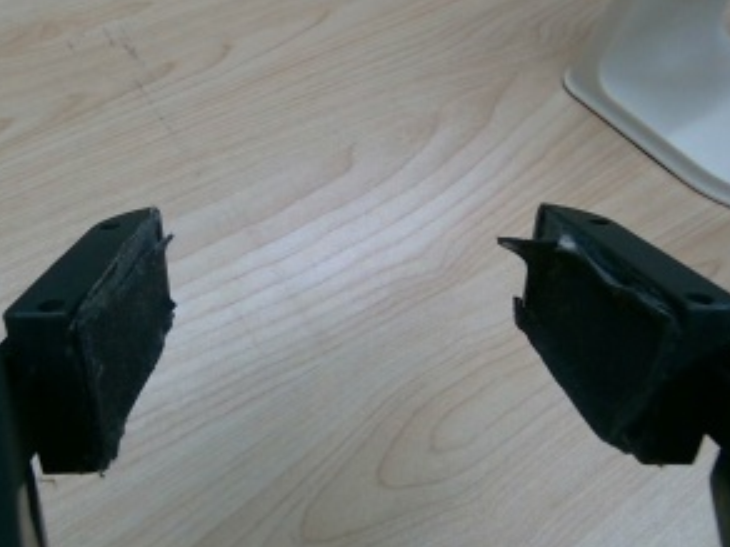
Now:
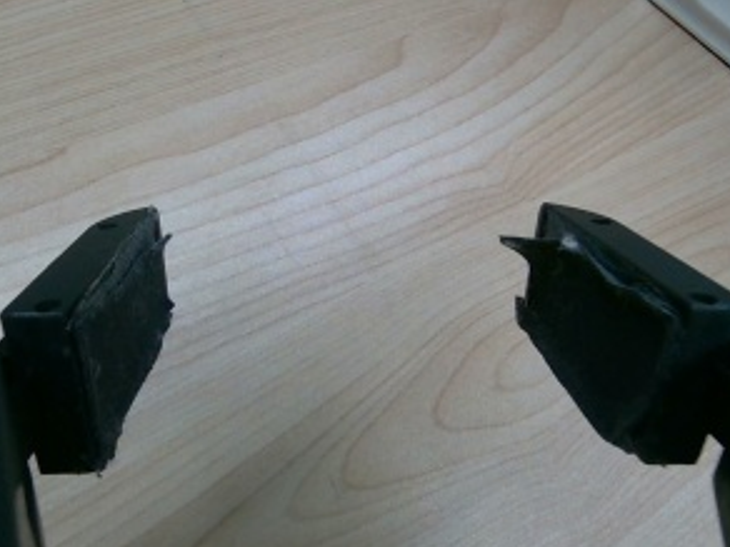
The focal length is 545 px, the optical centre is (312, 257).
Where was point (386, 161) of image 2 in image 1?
[338, 256]
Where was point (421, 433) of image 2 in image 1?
[367, 492]
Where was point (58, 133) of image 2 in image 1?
hidden
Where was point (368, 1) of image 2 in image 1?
[323, 114]
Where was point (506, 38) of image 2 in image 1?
[442, 138]
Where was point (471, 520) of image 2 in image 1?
out of view
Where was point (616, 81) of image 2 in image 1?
[539, 168]
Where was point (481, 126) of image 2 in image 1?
[420, 219]
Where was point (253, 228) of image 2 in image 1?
[226, 323]
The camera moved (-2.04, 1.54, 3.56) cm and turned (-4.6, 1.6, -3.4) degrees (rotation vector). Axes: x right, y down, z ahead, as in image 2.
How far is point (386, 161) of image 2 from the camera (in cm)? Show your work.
Same point in image 1: (338, 256)
Lens distortion: small
Corrected for the turn = (338, 256) rotated by (4.6, -1.6, 3.4) degrees = (324, 213)
Shift in x = 324 - 386 = -62 px
Pixels from centre = 324 - 312 = 12 px
Depth = (focal length × move right - pixels from centre × move ahead) / shift = (545 × (-2.04) - 12 × 3.56) / (-62) = (-1111.8 - 42.72) / (-62) = -1154.52 / (-62) = 18.6 cm
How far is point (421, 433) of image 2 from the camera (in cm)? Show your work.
Same point in image 1: (367, 492)
Lens distortion: small
Corrected for the turn = (367, 492) rotated by (4.6, -1.6, 3.4) degrees = (338, 444)
Shift in x = 338 - 421 = -83 px
Pixels from centre = 338 - 312 = 26 px
Depth = (focal length × move right - pixels from centre × move ahead) / shift = (545 × (-2.04) - 26 × 3.56) / (-83) = (-1111.8 - 92.56) / (-83) = -1204.36 / (-83) = 14.5 cm
